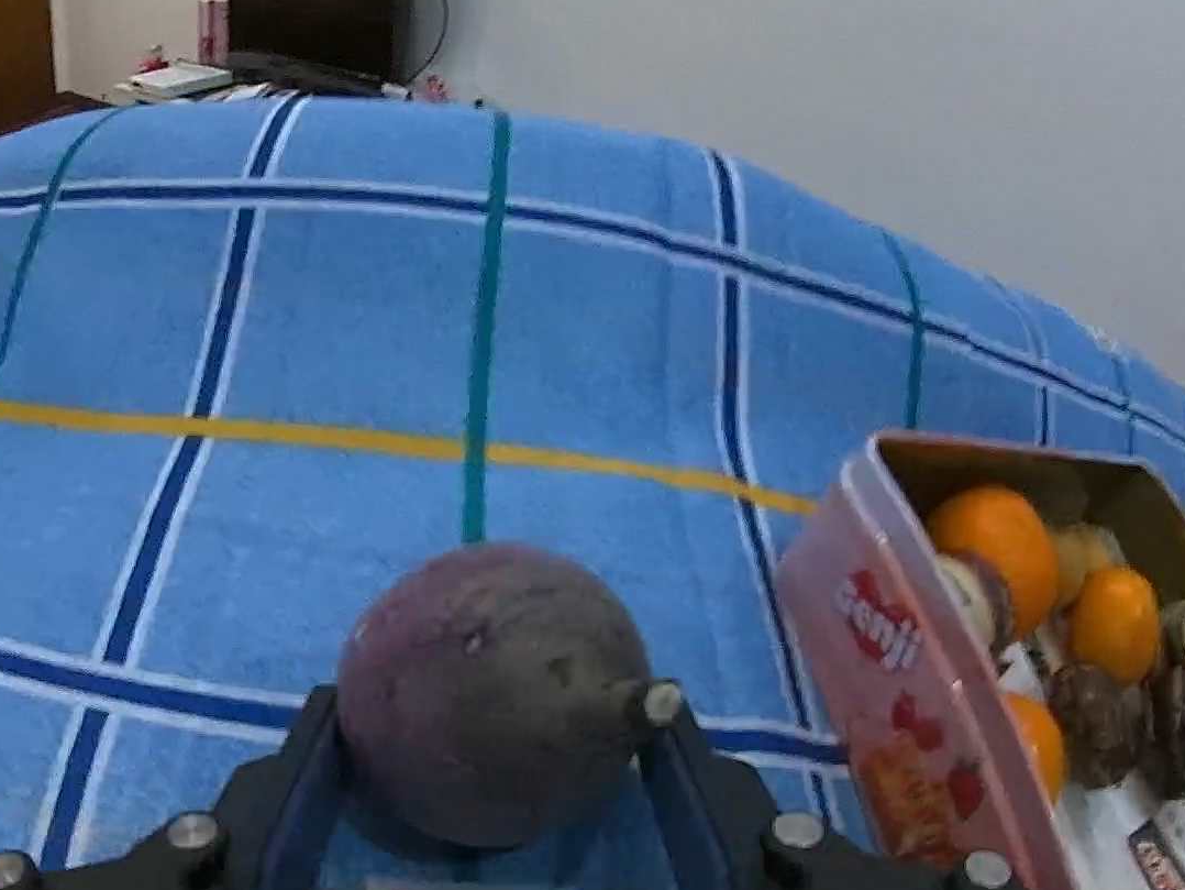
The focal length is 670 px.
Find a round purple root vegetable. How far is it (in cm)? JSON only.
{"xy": [486, 684], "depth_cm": 9.1}
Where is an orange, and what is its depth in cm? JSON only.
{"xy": [986, 520], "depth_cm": 14.6}
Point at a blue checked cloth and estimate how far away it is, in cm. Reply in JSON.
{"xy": [113, 611], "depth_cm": 13.4}
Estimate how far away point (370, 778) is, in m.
0.101
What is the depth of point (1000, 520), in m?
0.145
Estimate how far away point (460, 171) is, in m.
0.194
